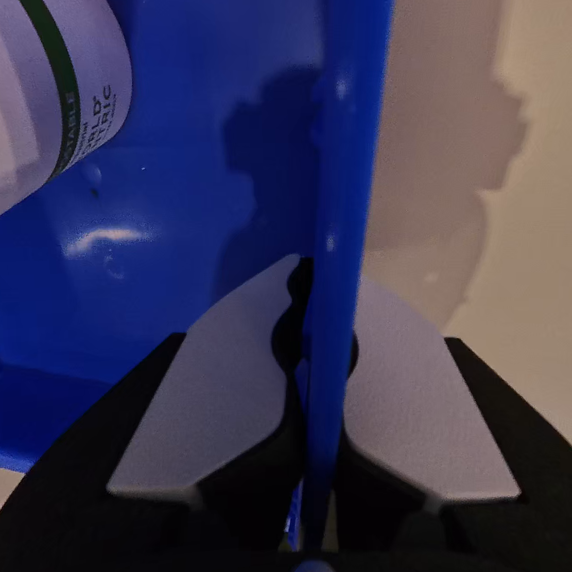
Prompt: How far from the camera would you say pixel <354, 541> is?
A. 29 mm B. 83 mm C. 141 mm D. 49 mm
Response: B. 83 mm

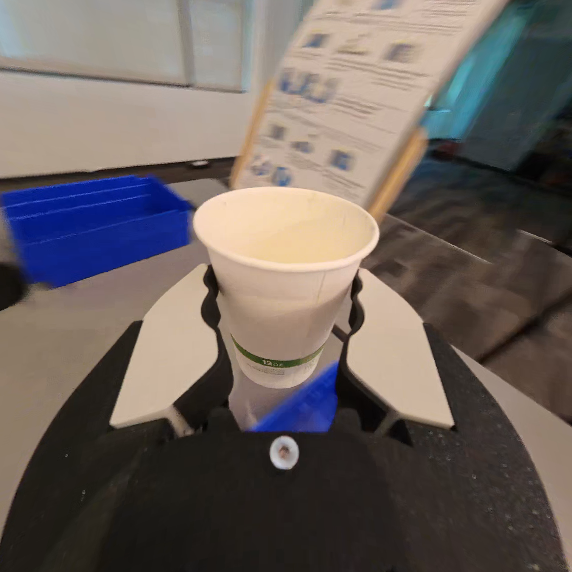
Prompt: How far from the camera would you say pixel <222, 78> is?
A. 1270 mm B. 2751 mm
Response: B. 2751 mm

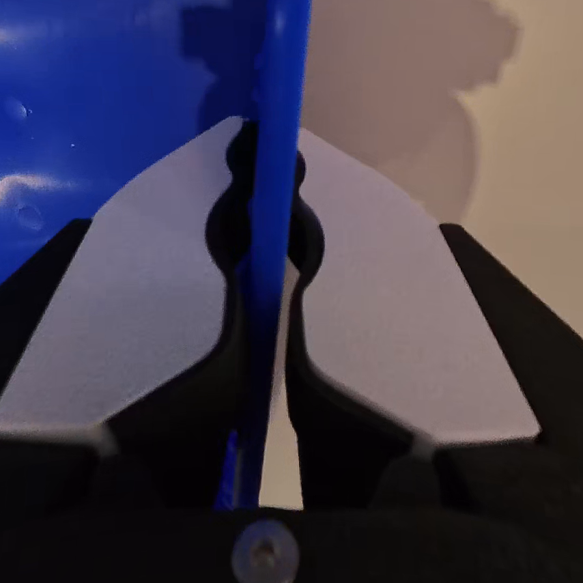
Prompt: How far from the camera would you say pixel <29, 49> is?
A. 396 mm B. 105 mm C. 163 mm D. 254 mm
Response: C. 163 mm

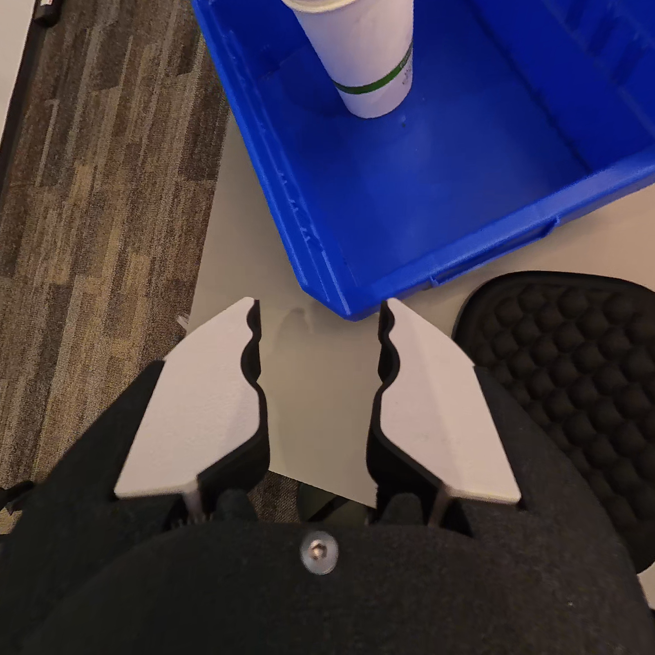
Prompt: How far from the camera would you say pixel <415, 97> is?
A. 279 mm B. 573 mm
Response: A. 279 mm

